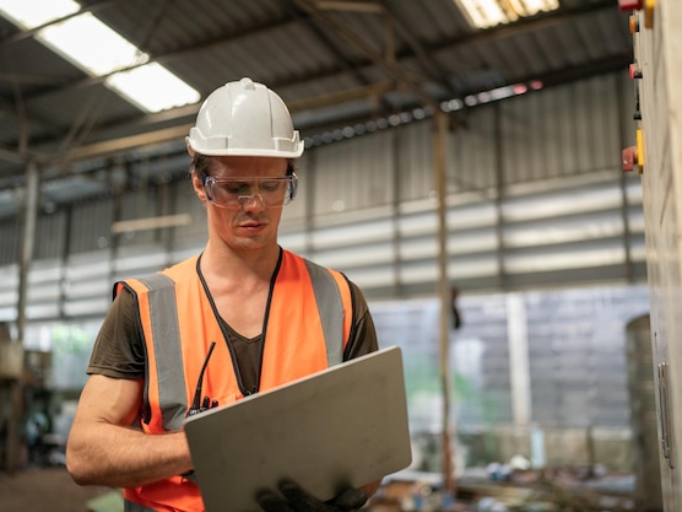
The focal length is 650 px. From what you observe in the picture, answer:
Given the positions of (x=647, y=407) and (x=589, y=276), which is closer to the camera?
(x=647, y=407)

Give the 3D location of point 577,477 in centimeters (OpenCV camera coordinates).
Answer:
(321, 300, 885)

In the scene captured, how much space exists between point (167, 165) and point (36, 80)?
417 centimetres

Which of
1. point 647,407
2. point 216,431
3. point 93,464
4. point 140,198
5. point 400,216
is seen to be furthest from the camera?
point 140,198

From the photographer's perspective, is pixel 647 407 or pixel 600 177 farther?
pixel 600 177

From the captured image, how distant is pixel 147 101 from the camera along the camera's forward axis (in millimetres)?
10155

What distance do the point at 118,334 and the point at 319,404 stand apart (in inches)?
25.7

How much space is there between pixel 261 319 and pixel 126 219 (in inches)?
529

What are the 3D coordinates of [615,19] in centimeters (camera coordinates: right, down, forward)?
(351, -303, 835)

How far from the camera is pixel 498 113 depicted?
10.8 metres

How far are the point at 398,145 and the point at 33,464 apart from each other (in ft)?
26.5

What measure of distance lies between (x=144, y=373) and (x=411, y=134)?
33.8 ft

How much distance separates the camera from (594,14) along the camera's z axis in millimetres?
8057

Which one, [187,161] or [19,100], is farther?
[187,161]

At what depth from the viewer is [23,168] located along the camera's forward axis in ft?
36.4

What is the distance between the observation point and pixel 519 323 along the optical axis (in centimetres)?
1078

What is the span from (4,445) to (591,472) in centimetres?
832

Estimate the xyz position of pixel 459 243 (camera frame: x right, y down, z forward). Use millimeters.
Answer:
(1999, -207, 10996)

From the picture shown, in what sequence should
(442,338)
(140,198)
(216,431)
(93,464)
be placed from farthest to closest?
(140,198), (442,338), (93,464), (216,431)

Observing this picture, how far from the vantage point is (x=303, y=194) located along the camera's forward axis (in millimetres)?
12488

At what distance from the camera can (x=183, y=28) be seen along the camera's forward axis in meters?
8.61

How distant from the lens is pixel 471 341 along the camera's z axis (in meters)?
11.4

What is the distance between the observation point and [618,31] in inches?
342
